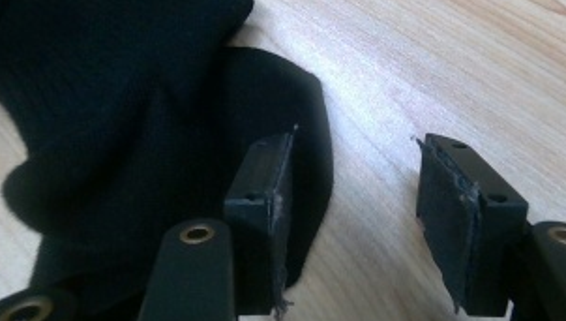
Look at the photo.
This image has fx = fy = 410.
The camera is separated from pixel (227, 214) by 0.072 m.
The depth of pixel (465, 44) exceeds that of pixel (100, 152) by 0.021 m.
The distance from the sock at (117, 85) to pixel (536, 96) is 0.120 m.
